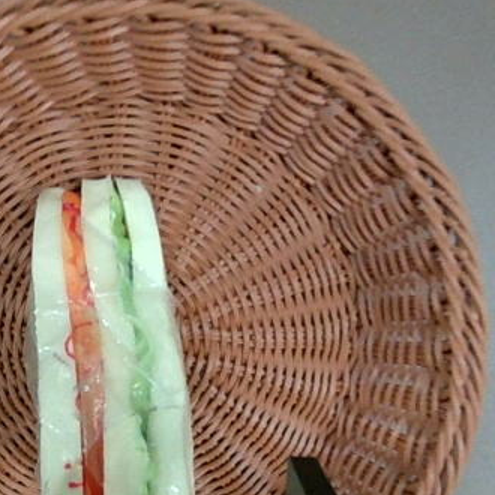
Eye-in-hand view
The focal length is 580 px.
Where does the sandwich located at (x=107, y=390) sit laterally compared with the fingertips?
Approximately 0.2 inches left.
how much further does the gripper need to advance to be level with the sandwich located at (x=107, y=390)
I'd say 1.1 inches.
